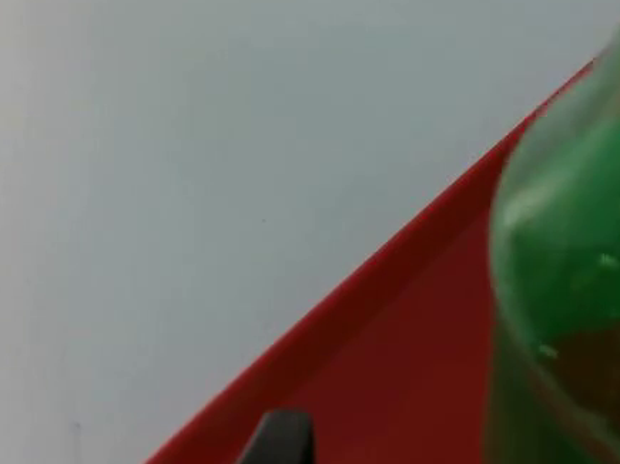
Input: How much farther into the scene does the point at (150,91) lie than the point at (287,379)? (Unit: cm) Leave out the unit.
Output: 9.3
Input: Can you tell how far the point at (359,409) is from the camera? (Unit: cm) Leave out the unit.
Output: 26.6
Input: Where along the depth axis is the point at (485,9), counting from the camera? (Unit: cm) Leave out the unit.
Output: 36.8
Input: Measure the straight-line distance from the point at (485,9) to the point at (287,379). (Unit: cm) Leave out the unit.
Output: 19.1
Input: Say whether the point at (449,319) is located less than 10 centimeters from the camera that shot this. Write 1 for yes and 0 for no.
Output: 0
